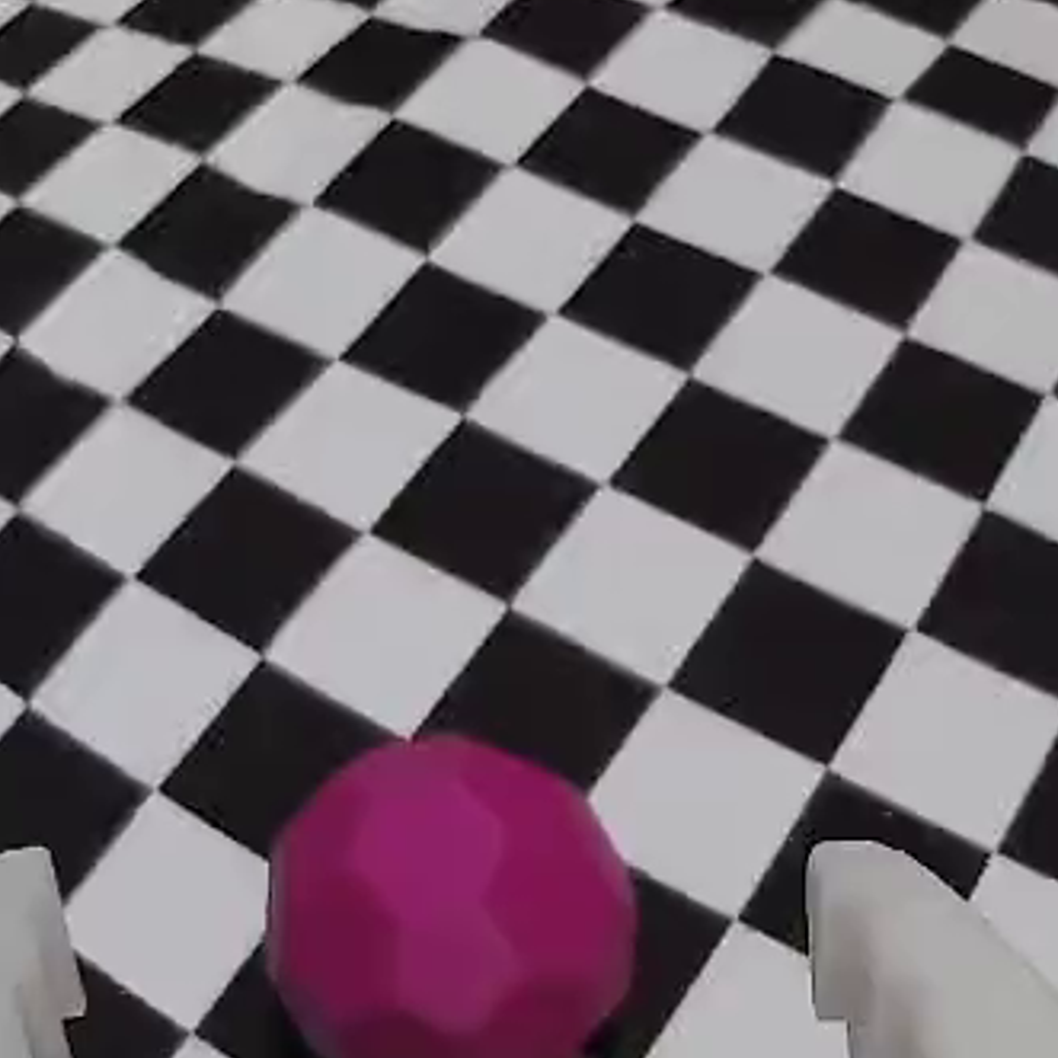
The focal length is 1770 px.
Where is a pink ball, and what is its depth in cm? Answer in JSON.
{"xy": [458, 918], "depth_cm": 14.3}
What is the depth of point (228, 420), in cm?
21.1
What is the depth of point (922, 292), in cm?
22.4
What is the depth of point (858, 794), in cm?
18.3
